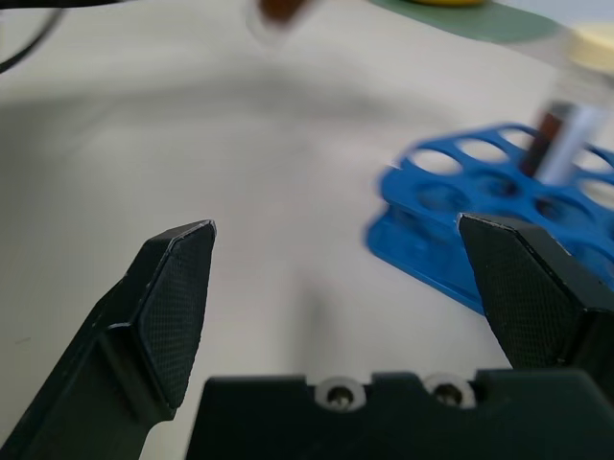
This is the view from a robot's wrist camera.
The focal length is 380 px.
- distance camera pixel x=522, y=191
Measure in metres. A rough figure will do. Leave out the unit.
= 0.20
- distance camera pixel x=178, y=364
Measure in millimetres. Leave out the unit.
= 74
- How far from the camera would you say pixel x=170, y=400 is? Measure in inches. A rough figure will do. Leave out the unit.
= 3
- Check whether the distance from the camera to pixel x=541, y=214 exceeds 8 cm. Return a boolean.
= true
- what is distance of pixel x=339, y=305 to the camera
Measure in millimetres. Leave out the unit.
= 199
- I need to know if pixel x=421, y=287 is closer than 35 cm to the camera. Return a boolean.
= true
